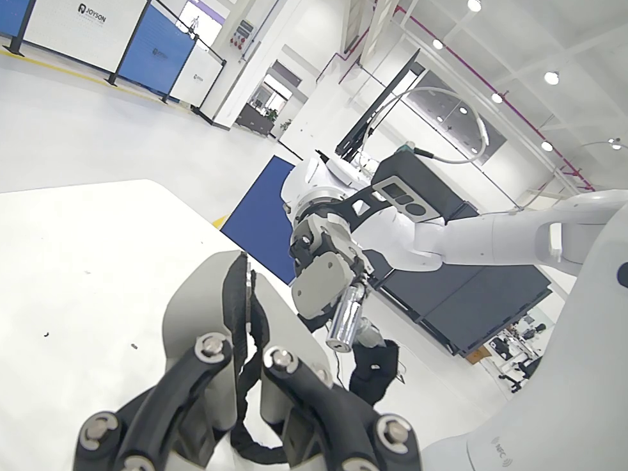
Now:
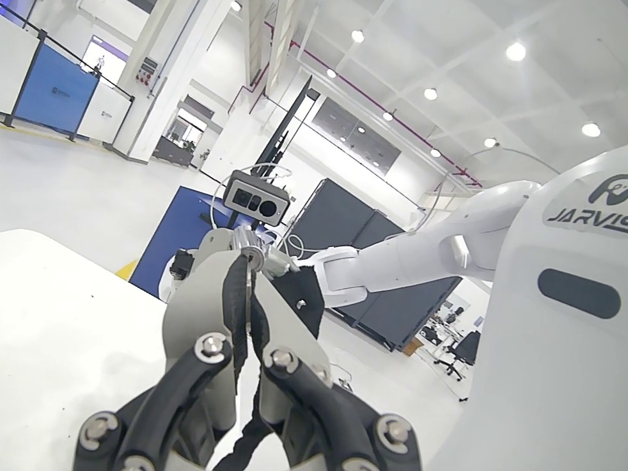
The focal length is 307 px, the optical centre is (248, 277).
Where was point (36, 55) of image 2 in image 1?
[142, 16]
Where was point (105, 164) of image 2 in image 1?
[191, 127]
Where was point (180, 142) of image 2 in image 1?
[262, 109]
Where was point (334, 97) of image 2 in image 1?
[437, 71]
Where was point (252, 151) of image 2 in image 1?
[337, 125]
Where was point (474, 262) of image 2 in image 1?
[567, 257]
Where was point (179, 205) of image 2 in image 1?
[270, 173]
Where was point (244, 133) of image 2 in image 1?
[330, 104]
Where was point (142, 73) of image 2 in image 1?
[237, 36]
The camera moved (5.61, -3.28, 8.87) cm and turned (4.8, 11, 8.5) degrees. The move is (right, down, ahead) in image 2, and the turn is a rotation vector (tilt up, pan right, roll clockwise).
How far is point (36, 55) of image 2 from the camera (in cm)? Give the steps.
Match in image 1: (142, 16)
Lens distortion: too large to triangulate
Depth by eye ≈ 328.0 cm
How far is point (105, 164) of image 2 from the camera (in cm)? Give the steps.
Match in image 1: (191, 127)
Lens distortion: small
Corrected for the turn = (191, 127) rotated by (-4.8, -11, -8.5) degrees = (110, 164)
Shift in x = 110 − 105 = 5 px, too small to triangulate
Depth by eye ≈ 460.1 cm
